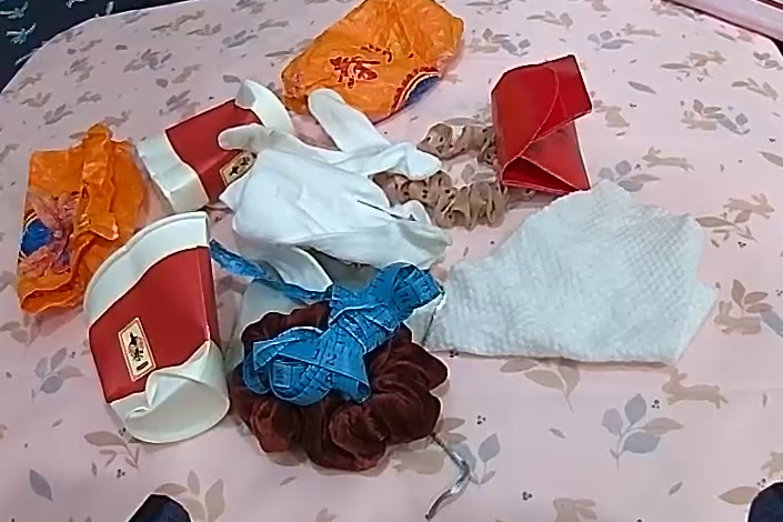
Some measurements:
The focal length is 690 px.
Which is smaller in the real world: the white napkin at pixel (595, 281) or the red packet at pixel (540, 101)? The red packet.
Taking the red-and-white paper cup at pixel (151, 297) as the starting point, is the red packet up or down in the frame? Up.
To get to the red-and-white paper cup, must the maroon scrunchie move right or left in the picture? Left.
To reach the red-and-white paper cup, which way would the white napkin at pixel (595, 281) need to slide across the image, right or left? Left.
